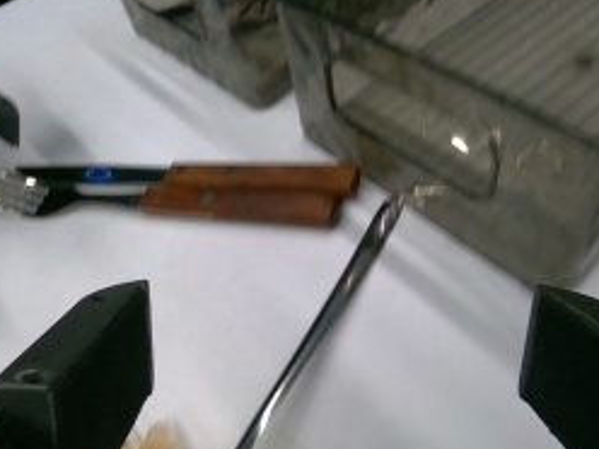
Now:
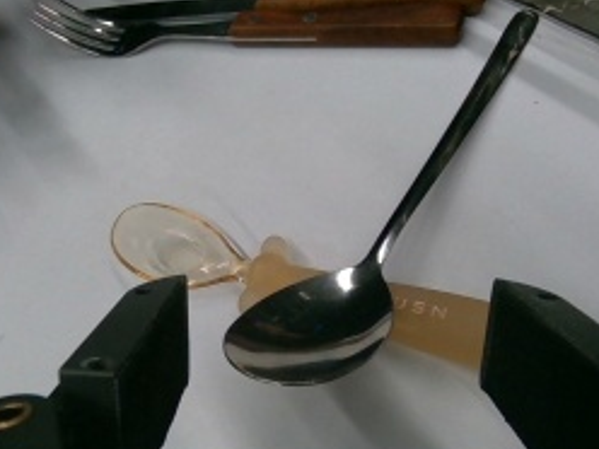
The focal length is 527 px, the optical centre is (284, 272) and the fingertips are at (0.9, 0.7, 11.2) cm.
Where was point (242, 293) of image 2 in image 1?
out of view
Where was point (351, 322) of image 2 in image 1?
out of view
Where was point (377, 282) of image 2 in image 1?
out of view
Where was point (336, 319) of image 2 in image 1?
out of view
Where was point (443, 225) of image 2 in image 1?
[308, 412]
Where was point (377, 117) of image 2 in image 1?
[262, 296]
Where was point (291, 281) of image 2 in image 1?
out of view
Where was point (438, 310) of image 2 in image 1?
out of view
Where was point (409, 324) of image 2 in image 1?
out of view
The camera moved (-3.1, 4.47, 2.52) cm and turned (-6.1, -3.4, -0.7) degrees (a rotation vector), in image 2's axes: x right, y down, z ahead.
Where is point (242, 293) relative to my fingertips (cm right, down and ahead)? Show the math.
Same point in image 1: out of view, so can't triangulate
Depth by eye ≈ 16.4 cm
Right of the camera = (x - centre x) × depth / focal length = (242 - 284) × 16.4 / 527 = -1.3 cm
Down from the camera = (y - centre y) × depth / focal length = (293 - 272) × 16.4 / 527 = 0.7 cm
From the fingertips = (right, down, depth) - fingertips = (-1.3, 0.7, 16.4) - (0.9, 0.7, 11.2) = (-2.2, 0.0, 5.2) cm
Is that point where the fingertips would close? no
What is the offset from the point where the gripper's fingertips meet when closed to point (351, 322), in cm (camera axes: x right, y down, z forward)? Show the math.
Same point in image 1: out of view, so can't triangulate
Depth by eye ≈ 12.6 cm
Right of the camera = (x - centre x) × depth / focal length = (351 - 284) × 12.6 / 527 = 1.6 cm
Down from the camera = (y - centre y) × depth / focal length = (322 - 272) × 12.6 / 527 = 1.2 cm
From the fingertips = (right, down, depth) - fingertips = (1.6, 1.2, 12.6) - (0.9, 0.7, 11.2) = (0.7, 0.5, 1.4) cm
Is that point where the fingertips would close? maybe
